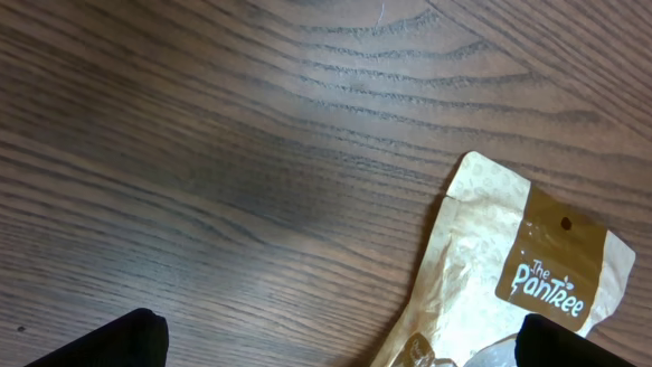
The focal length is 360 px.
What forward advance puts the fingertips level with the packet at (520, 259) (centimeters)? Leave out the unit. 9.1
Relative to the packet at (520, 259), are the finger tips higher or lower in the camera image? Lower.
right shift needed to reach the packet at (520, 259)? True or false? True.
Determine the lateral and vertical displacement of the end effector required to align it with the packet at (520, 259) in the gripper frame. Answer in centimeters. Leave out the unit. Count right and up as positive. 10.0, -4.1
